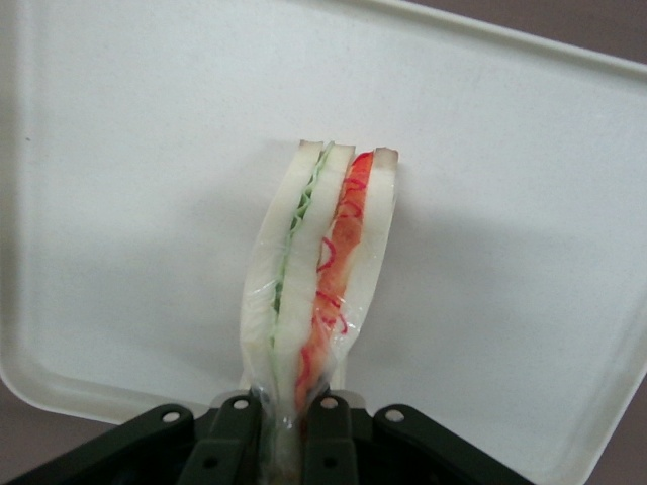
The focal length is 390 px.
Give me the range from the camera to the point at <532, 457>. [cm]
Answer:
26.2
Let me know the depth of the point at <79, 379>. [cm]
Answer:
25.1
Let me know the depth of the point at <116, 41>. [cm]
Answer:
19.4
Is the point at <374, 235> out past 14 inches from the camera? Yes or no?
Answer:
no
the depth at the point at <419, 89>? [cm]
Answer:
19.8
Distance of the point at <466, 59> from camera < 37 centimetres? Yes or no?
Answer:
yes
